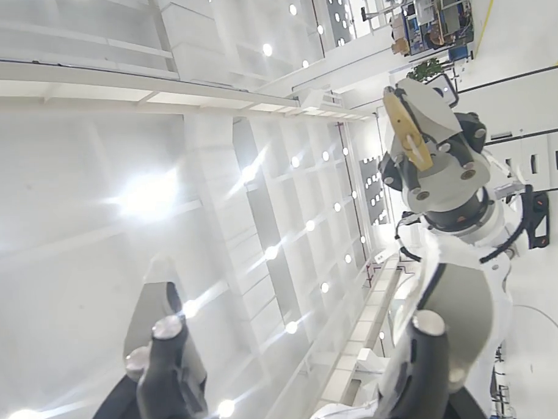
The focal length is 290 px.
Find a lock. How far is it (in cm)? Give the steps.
Pixel: (402, 121)
Opposite edges: (384, 91), (427, 169)
Span in the image = √((427 - 384)² + (169 - 91)²) = 89 px
Physical span ≈ 6.5 cm
Distance = focal length × physical span / span in the image = 290 × 6.5 / 89 = 21.2 cm
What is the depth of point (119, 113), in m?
3.483
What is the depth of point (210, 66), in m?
4.173
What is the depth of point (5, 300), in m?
2.564
